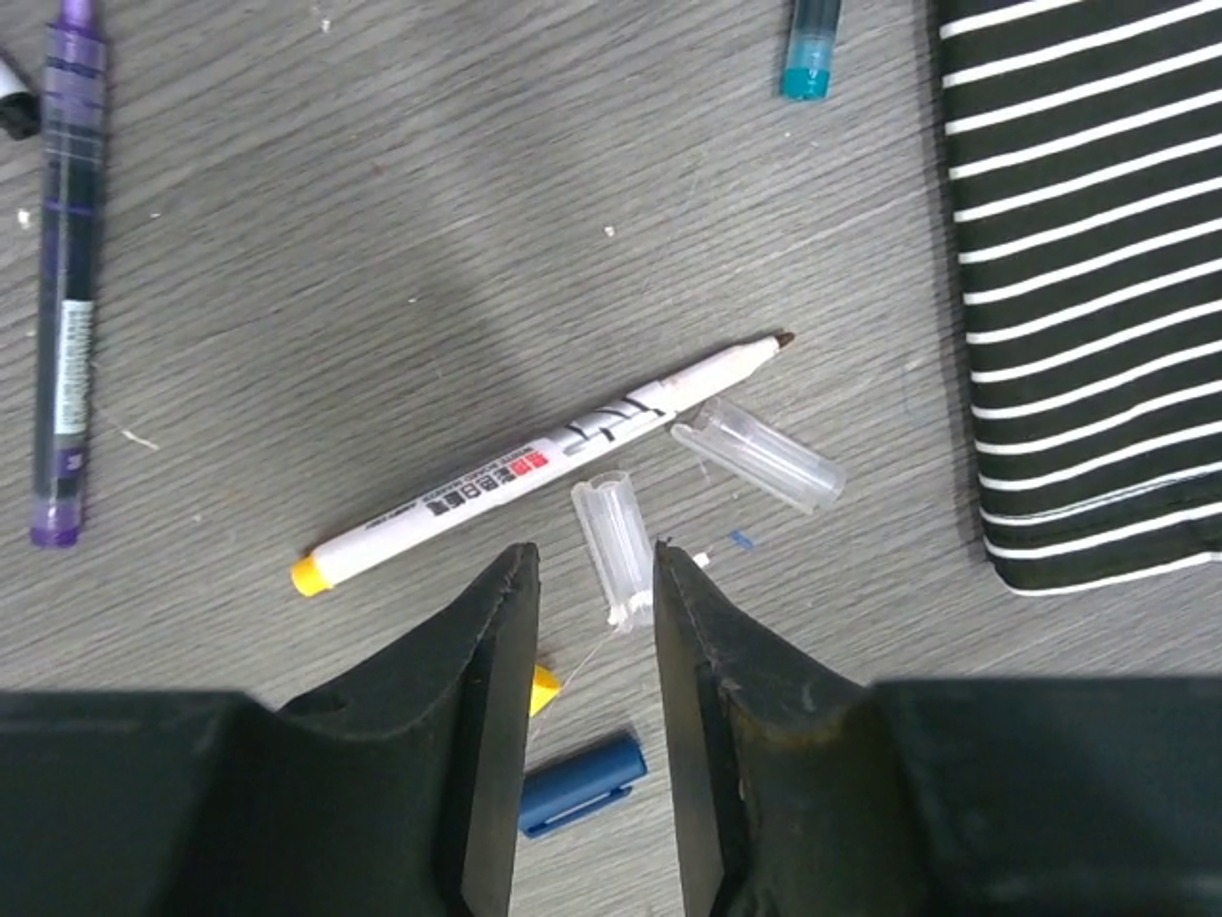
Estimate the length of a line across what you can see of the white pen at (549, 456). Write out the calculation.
True span ≈ 13.3 cm
Opposite edges: (295, 582), (793, 336)
Apparent span = √((793 − 295)² + (582 − 336)²) = 555 px
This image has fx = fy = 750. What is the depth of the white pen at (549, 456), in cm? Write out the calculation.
Distance from the camera = focal length × true span / apparent span = 750 × 13.3 / 555 = 18.0 cm
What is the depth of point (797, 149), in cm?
17.0
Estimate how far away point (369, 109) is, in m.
0.16
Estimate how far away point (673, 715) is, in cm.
10.6
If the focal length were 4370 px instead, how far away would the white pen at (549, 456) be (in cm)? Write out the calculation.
Distance from the camera = focal length × true span / apparent span = 4370 × 13.3 / 555 = 104.7 cm
